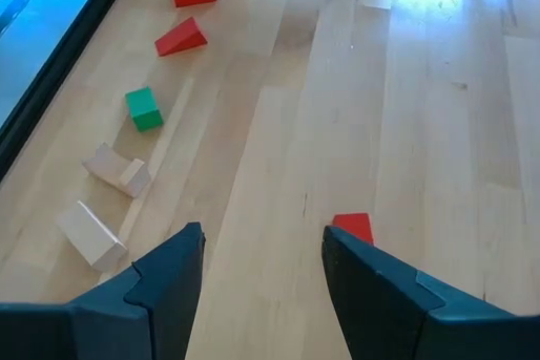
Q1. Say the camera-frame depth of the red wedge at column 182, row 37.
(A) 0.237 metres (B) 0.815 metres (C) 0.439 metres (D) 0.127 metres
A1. C

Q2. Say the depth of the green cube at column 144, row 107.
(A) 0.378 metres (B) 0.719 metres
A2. A

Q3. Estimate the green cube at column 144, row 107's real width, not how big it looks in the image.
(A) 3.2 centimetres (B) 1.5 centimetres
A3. A

